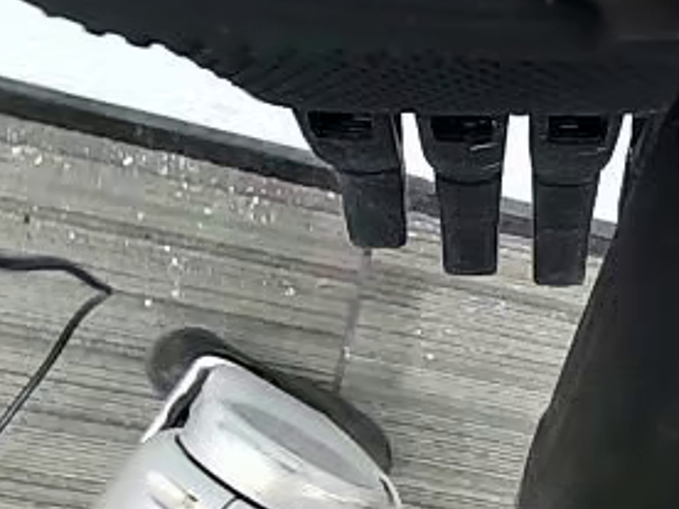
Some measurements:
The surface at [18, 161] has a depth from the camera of 24.5 inches.
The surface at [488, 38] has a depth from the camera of 2.5 inches.
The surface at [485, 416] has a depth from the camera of 22.9 inches.
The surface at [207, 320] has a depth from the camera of 23.7 inches.
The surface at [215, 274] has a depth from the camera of 23.8 inches.
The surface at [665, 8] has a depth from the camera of 2.2 inches.
